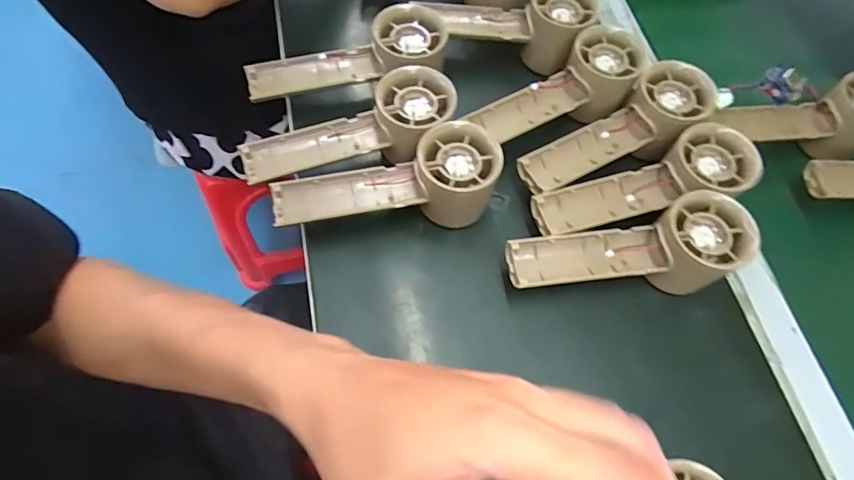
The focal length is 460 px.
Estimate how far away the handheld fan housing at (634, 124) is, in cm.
34.2
